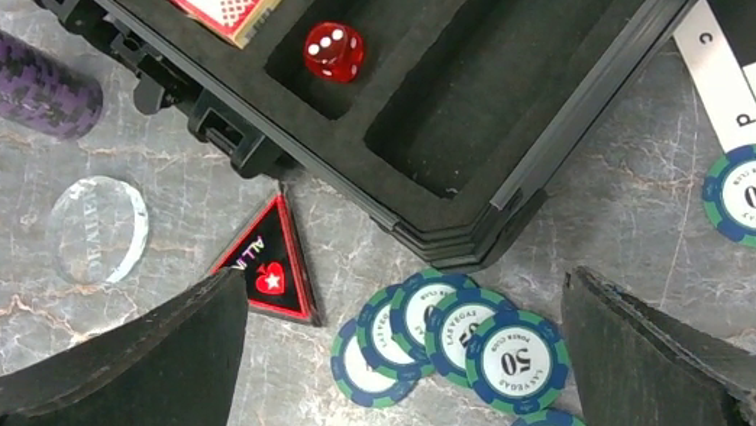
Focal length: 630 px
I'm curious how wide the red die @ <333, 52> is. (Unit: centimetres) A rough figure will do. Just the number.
2

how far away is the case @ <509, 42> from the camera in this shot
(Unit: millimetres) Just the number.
238

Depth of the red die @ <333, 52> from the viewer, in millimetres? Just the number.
236

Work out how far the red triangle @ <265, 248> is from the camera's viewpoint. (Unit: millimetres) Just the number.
286

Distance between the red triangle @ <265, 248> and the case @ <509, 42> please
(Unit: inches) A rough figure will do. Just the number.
6

